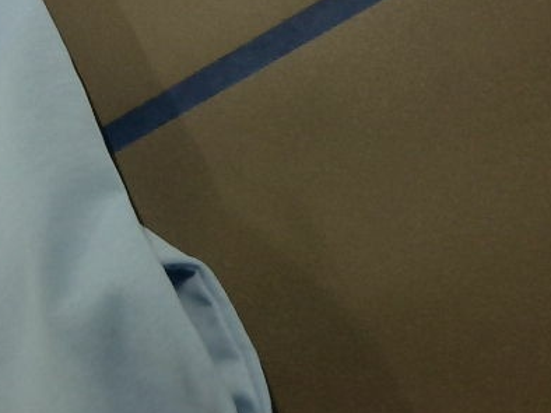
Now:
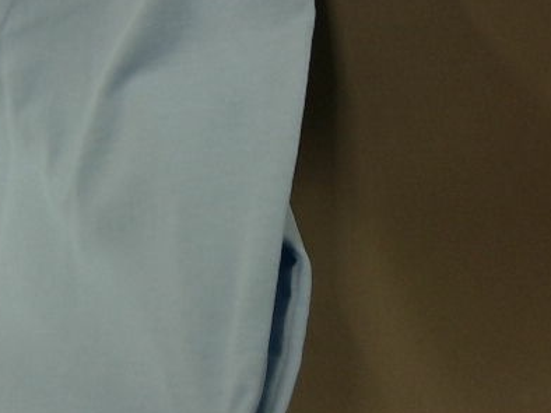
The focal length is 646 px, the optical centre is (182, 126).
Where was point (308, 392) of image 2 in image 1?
out of view
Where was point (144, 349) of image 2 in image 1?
out of view
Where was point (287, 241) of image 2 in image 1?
moved
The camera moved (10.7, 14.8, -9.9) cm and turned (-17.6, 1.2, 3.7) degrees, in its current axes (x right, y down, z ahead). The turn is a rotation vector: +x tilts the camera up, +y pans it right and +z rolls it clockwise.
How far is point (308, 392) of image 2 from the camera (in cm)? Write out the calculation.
Same point in image 1: out of view, so can't triangulate
Depth ~ 24.9 cm
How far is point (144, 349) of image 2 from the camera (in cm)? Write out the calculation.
Same point in image 1: out of view, so can't triangulate
Depth ~ 23.1 cm
